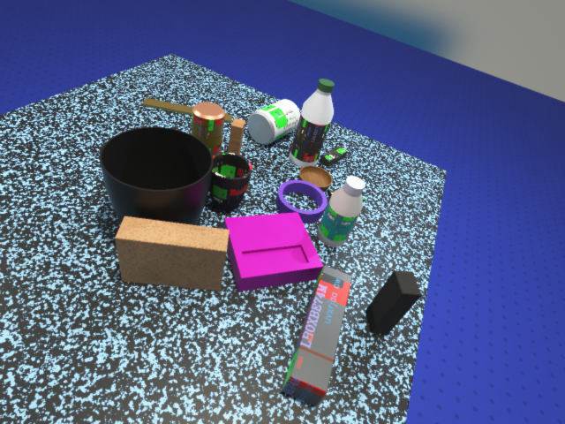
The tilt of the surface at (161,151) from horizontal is 85 deg.
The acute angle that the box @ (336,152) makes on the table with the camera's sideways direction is 48 deg.
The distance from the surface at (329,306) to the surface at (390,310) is 8 cm.
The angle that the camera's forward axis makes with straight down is 48 deg.
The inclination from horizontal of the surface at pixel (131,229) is 0 deg.
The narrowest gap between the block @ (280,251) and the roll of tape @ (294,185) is 1 cm.
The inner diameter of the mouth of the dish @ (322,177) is 7 cm.
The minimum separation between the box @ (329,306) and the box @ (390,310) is 4 cm.
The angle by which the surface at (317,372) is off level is 0 deg.
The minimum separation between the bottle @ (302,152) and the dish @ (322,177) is 1 cm.
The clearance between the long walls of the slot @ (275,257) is 3 cm.
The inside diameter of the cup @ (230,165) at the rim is 6 cm.
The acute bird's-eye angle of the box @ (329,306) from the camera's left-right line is 72 deg.
